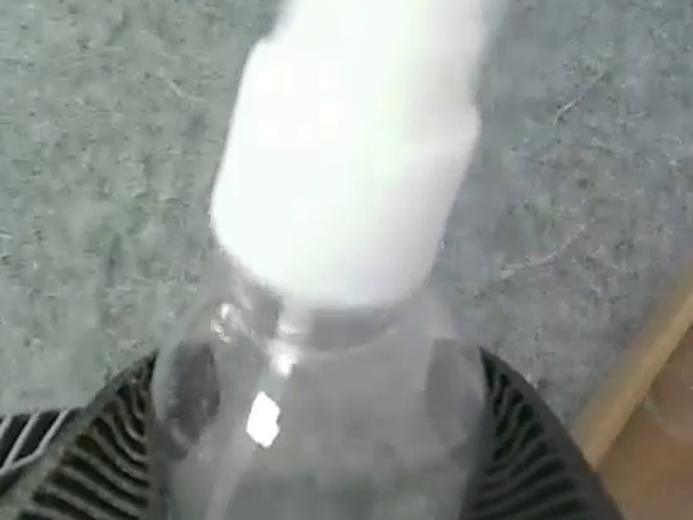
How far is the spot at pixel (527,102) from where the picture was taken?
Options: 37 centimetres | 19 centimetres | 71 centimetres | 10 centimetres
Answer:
37 centimetres
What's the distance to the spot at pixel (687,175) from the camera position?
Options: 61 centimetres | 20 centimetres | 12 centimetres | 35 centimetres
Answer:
35 centimetres
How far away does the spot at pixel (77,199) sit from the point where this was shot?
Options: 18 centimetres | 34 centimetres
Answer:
34 centimetres
